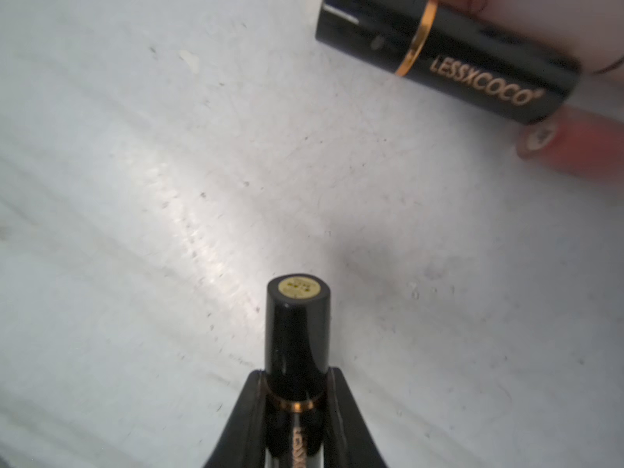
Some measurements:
camera-to-spot at pixel (149, 81) distance = 9.7 centimetres
the spot at pixel (571, 417) distance from lens = 13.7 centimetres
the spot at pixel (46, 381) observed depth = 13.2 centimetres
the spot at pixel (449, 30) or the spot at pixel (587, 363) nearer camera = the spot at pixel (449, 30)
the spot at pixel (571, 417) / the spot at pixel (449, 30) distance = 17.4 centimetres
d(the spot at pixel (252, 301), the spot at pixel (46, 381)) = 12.4 centimetres
measured distance the spot at pixel (206, 165) to the spot at pixel (587, 363) = 19.1 centimetres
the spot at pixel (252, 301) z-depth = 12.0 centimetres
